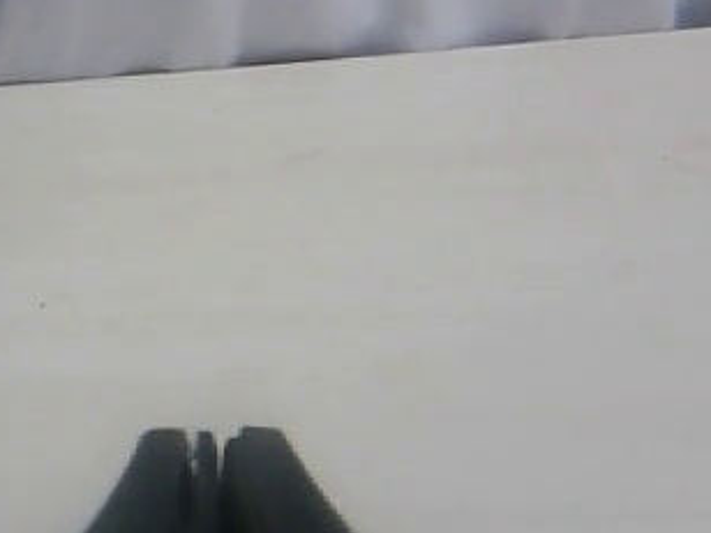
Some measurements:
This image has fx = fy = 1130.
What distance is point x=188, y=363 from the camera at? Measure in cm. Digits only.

44.6

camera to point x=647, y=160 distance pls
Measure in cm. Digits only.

56.9

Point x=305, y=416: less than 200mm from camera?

nope

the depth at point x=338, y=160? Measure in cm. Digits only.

58.3

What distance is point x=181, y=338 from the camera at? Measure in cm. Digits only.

46.1

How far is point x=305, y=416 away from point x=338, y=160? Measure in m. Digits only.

0.198

